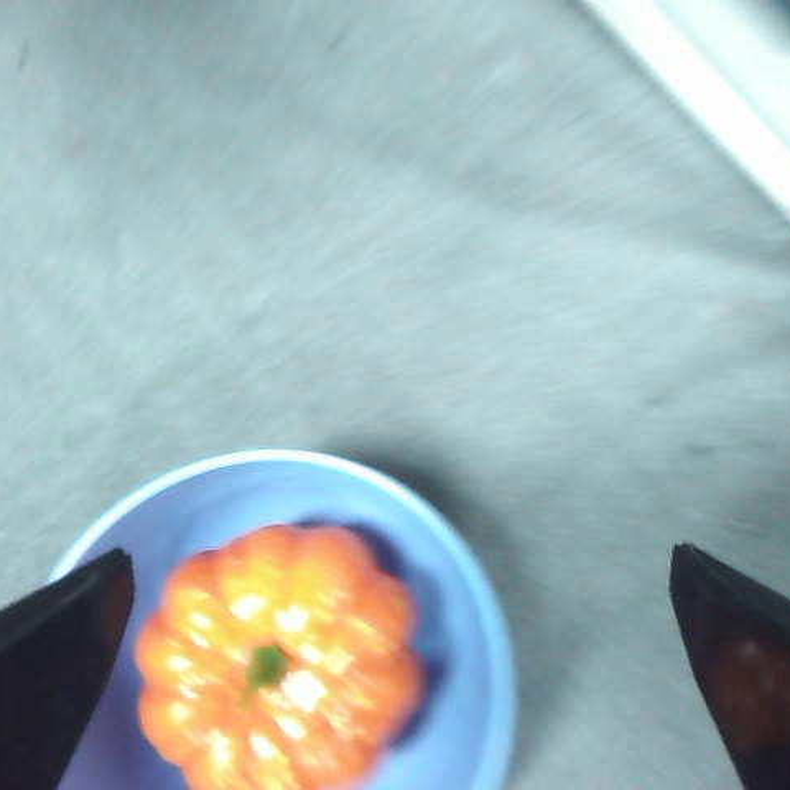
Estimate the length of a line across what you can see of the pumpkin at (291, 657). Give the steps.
Real size ≈ 7.8 cm
Edge pixels: (135, 657), (415, 657)
Apparent size = 415 - 135 = 280 px
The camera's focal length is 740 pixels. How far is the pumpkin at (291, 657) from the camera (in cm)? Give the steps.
Depth = focal length · real size / apparent size = 740 · 7.8 / 280 = 20.6 cm
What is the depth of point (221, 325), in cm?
27.2
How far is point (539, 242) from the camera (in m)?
0.28
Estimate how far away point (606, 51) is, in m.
0.30
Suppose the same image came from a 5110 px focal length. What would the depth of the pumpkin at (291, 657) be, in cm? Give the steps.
Depth = focal length · real size / apparent size = 5110 · 7.8 / 280 = 142.3 cm
